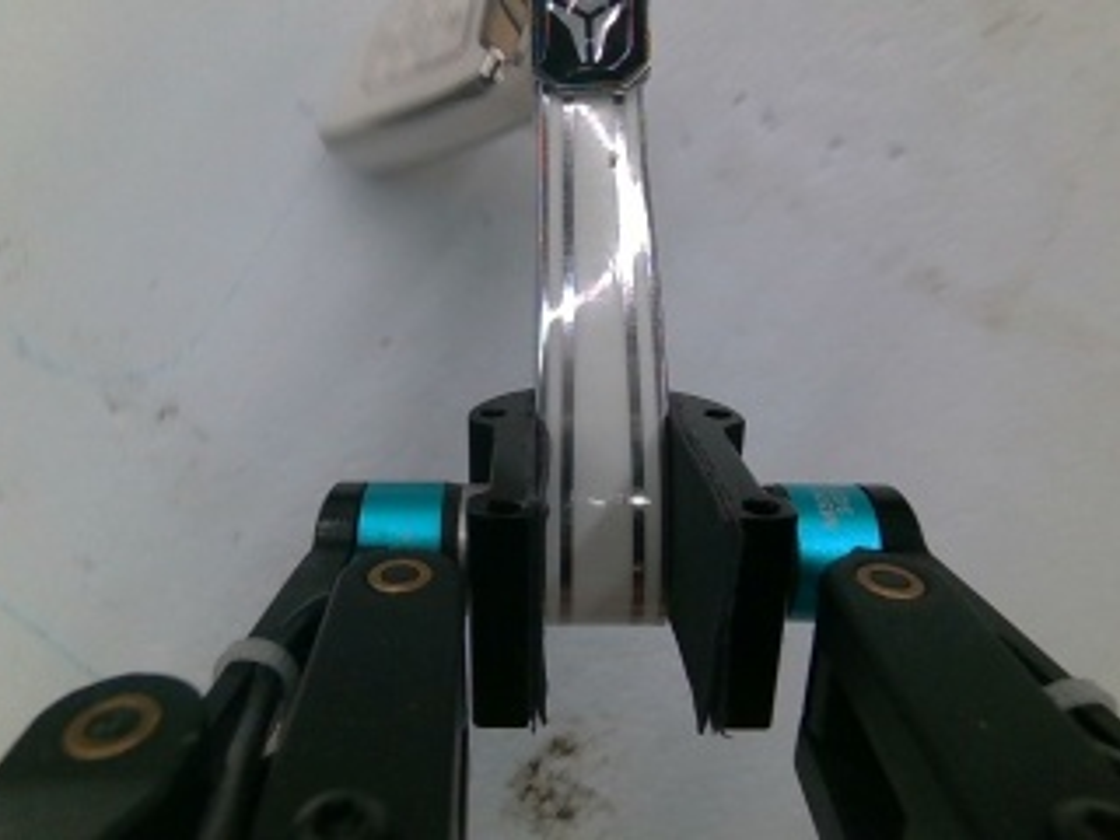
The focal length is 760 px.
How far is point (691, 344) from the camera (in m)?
0.177
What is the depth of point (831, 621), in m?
0.068
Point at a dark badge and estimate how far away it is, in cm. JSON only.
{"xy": [572, 61], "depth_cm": 10.9}
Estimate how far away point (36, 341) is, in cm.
19.1
